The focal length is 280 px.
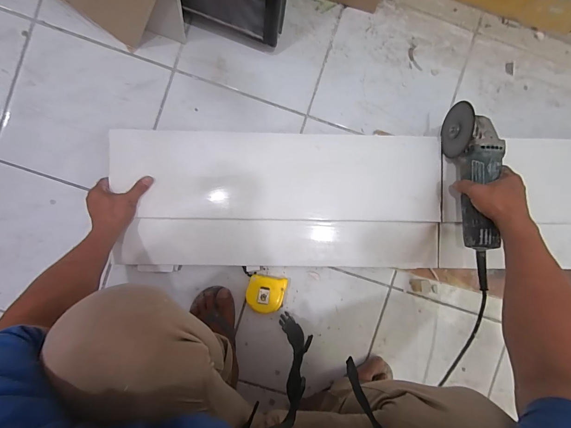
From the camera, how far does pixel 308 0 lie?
0.604m

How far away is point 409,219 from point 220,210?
1.276 ft

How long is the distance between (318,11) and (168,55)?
0.332m

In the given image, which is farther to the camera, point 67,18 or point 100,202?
point 67,18

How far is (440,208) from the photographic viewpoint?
1.896 feet

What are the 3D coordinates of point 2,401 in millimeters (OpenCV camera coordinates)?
(-192, 127, 192)

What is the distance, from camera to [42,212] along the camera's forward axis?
577 millimetres

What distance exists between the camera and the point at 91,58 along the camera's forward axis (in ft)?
1.877

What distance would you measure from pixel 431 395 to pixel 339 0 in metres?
0.717

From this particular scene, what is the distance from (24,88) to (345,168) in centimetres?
67.5

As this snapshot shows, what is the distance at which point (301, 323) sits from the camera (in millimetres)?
625

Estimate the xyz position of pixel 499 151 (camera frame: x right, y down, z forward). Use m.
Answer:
(0.377, -0.110, 0.499)

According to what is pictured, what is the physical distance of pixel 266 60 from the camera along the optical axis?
60.3 cm

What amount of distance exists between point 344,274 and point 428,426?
0.341 meters

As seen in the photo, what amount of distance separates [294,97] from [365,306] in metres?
0.484

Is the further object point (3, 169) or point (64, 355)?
point (3, 169)

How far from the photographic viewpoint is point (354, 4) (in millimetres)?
597

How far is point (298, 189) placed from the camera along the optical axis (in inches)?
22.99

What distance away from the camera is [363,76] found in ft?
2.011

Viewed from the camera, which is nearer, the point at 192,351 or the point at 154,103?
the point at 192,351

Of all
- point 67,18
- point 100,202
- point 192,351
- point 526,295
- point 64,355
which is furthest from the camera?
point 67,18

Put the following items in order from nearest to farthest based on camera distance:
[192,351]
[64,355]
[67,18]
1. [64,355]
2. [192,351]
3. [67,18]

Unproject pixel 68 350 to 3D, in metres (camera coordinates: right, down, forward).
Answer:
(-0.180, 0.113, 0.235)
